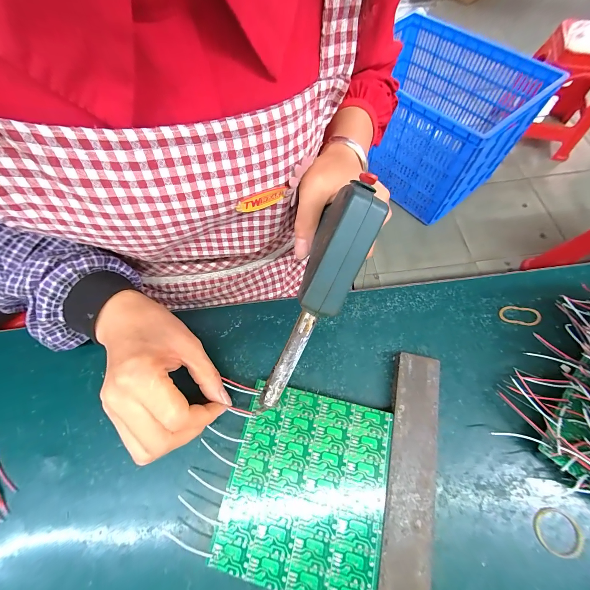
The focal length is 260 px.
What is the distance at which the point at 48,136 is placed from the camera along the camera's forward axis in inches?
5.42

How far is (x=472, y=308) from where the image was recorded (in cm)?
27.1

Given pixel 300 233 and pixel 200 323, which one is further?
pixel 200 323

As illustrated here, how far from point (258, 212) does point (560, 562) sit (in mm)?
345

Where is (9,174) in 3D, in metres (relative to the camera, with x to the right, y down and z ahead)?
(-0.158, -0.067, 0.147)

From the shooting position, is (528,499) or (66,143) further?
(528,499)

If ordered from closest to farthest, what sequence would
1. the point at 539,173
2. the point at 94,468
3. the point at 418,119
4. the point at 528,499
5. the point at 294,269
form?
the point at 528,499
the point at 94,468
the point at 294,269
the point at 418,119
the point at 539,173

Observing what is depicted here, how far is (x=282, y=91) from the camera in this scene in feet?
0.546

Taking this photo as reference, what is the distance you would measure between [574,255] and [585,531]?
1165 mm

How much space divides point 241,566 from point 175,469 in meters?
0.086

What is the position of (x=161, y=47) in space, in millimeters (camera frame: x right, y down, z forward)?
(-69, -128, 136)

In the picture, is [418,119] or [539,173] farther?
[539,173]

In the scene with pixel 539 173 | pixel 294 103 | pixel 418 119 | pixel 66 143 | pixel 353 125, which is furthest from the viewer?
pixel 539 173

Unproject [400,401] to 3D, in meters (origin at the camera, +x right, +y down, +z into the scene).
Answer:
(0.090, 0.091, 0.224)

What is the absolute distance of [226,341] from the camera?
0.267 meters

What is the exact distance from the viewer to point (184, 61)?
14.3cm

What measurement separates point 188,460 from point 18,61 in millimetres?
272

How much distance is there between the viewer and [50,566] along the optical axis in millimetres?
203

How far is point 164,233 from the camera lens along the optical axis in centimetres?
19.7

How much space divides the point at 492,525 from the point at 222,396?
23.1 centimetres

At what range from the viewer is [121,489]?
0.219 m

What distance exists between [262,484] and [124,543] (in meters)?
0.117

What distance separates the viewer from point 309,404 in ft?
0.747
